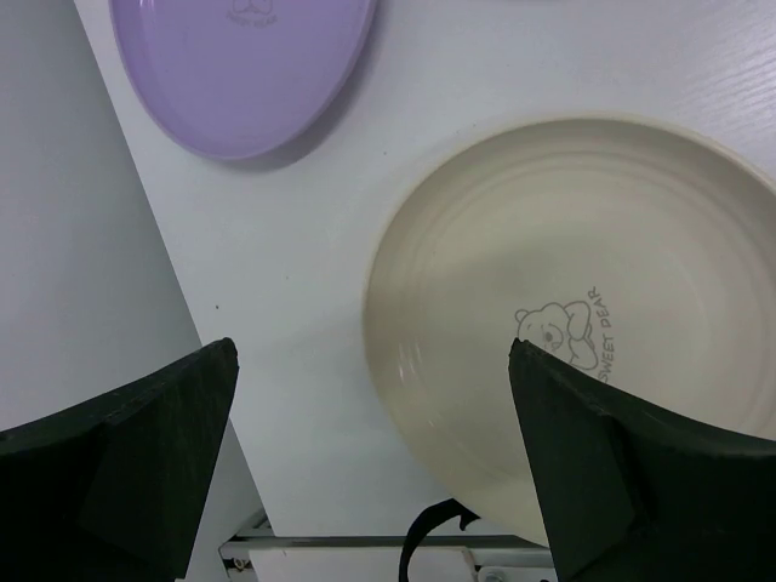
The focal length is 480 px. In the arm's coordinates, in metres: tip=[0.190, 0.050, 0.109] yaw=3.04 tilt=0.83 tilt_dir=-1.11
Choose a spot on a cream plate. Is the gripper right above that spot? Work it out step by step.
Cream plate: at (582, 329)
Going straight down, the gripper lands at: (486, 291)
Gap right in the image ~ 0.047 m
Gap up in the image ~ -0.014 m
Image right, in the arm's axes = (cos(yaw), sin(yaw)) = (cos(3.04), sin(3.04)) = (-0.995, 0.101)
Image up, in the arm's axes = (-sin(yaw), cos(yaw)) = (-0.101, -0.995)
Move = gap right * image right + gap up * image up = 0.047 * (-0.995, 0.101) + (-0.014) * (-0.101, -0.995) = (-0.045, 0.019) m
Target = tip + move = (0.190, 0.050) + (-0.045, 0.019) = (0.145, 0.069) m
Distance to move = sqrt((-0.045)**2 + 0.019**2) = 0.049 m
Lined up (within 0.02 m)? 0.049 >= 0.02, so no
